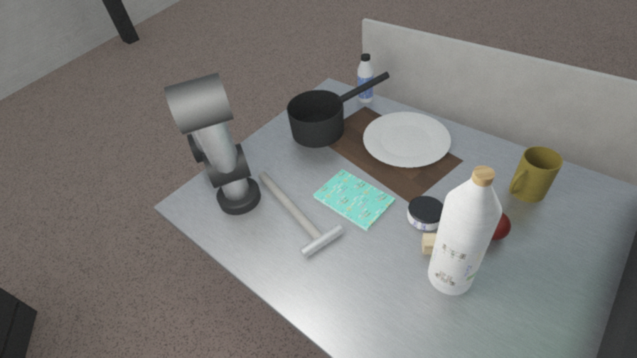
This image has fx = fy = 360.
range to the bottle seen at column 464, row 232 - 58 cm.
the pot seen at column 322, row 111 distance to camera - 118 cm.
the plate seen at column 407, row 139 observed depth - 106 cm.
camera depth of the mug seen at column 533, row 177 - 82 cm.
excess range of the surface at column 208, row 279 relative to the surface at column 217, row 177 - 78 cm.
